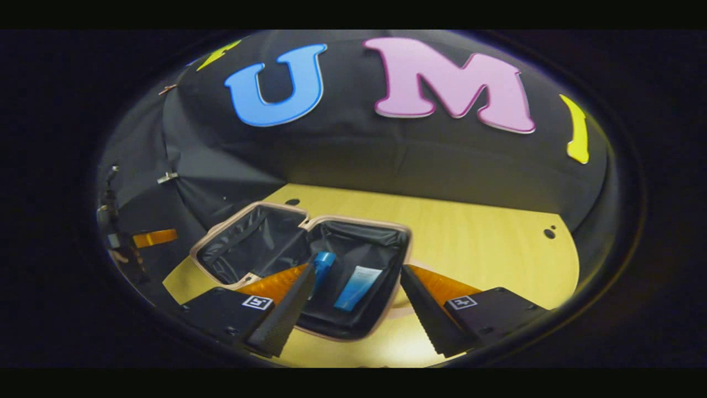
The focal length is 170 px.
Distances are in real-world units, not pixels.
[INFO] pixel 227,152 to pixel 329,152 straight line: 413 millimeters
[INFO] pixel 330,166 to pixel 304,251 straight line: 294 millimeters
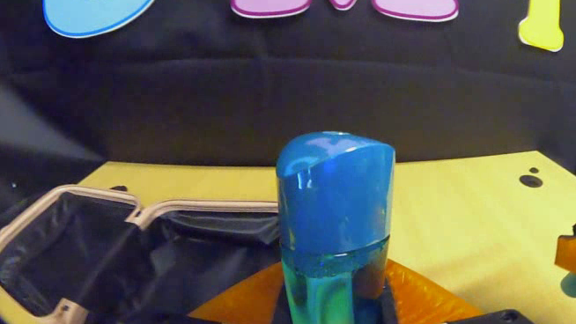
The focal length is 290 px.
[INFO] pixel 565,29 to pixel 570,32 straight line: 21 millimeters
[INFO] pixel 276,290 to pixel 385,97 straight line: 424 millimeters
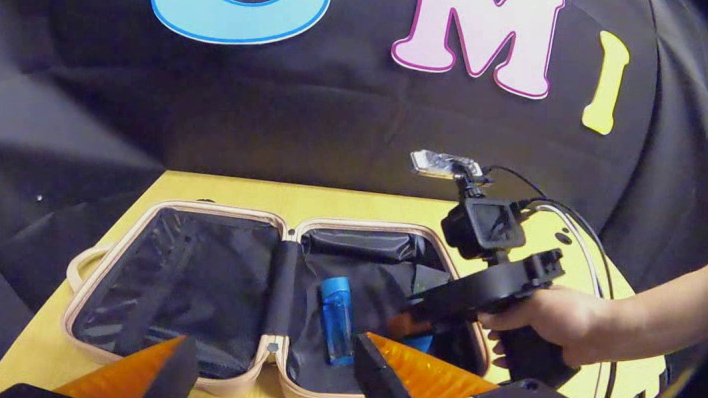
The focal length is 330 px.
[INFO] pixel 371,310 to pixel 91,97 straight line: 662 millimeters
[INFO] pixel 94,43 to pixel 334,162 straight line: 535 millimeters
